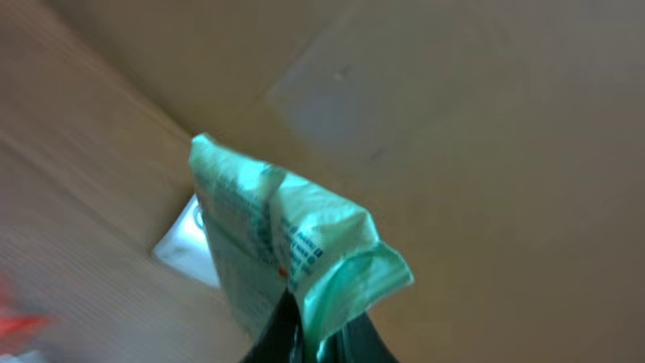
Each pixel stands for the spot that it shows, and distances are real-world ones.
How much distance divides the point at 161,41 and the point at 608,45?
481 millimetres

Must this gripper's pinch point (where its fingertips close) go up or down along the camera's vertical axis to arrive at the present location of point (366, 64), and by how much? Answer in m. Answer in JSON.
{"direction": "up", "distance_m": 0.160}

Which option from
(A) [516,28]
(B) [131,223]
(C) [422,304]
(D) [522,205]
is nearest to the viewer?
(A) [516,28]

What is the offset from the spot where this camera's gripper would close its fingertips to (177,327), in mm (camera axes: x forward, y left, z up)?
(239, 146, -117)

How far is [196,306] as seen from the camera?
0.35 m

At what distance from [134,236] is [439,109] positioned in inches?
14.08

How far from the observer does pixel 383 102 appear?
37.3 cm

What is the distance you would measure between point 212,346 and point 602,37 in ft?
1.53

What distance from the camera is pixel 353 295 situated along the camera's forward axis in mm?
71

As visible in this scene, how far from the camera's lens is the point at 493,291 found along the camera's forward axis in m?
0.48

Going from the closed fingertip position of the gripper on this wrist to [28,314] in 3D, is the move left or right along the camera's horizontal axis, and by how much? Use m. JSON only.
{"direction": "left", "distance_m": 0.243}

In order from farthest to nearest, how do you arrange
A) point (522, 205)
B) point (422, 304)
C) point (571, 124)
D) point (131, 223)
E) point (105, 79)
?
point (422, 304) > point (105, 79) > point (522, 205) > point (131, 223) > point (571, 124)

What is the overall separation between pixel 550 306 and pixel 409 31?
0.43m

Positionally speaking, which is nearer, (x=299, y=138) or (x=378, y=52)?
(x=378, y=52)

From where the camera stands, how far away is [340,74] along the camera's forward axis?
1.215 ft

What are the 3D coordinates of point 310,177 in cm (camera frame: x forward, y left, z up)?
(47.2, 1.2, 0.3)

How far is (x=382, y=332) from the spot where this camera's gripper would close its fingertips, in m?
0.47

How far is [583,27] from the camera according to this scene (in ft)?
0.90

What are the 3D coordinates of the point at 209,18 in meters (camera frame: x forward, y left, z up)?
(0.385, 0.131, 0.191)

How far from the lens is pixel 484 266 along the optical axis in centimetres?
45.9

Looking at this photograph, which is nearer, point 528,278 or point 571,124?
point 571,124

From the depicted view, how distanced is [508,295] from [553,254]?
102mm

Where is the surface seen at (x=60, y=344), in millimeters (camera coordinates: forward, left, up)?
(274, 219, -139)

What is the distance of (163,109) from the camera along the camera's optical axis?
17.73 inches

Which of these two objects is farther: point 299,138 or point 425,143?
point 299,138

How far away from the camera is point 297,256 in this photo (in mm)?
78

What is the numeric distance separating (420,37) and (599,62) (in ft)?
0.51
